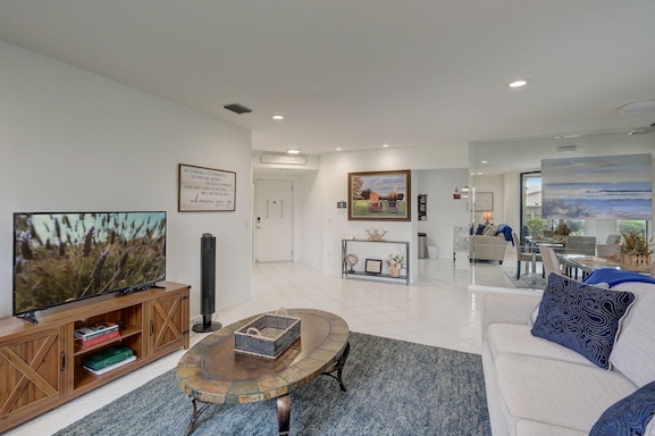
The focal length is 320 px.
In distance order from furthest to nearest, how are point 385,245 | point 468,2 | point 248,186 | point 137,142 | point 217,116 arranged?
point 385,245
point 248,186
point 217,116
point 137,142
point 468,2

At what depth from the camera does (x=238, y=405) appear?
2.18m

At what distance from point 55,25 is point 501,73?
3.20 m

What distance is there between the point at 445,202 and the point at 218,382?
7.93 meters

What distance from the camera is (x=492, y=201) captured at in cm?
965

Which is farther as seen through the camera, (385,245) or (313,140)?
(385,245)

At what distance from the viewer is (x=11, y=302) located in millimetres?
2100

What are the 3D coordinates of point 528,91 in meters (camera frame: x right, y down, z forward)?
(1.88, -1.20, 3.11)

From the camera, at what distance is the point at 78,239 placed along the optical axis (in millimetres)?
2296

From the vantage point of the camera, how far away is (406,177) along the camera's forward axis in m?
5.99

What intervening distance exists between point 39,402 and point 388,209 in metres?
5.28

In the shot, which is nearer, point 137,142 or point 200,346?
point 200,346

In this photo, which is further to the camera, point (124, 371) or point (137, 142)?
point (137, 142)

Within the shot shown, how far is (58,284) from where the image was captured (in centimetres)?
218

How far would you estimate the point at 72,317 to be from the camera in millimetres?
2122

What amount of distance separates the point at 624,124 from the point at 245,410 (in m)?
5.71

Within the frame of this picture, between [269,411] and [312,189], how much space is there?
17.2 feet

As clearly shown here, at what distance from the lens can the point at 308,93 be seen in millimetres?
3094

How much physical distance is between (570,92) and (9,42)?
15.1 feet

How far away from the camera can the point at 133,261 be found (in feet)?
8.90

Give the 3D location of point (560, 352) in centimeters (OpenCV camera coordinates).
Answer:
(133, 77, 194)

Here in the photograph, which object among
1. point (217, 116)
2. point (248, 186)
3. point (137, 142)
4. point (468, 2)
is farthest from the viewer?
point (248, 186)

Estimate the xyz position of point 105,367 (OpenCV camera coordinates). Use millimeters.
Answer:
(-1690, 1129, 2406)
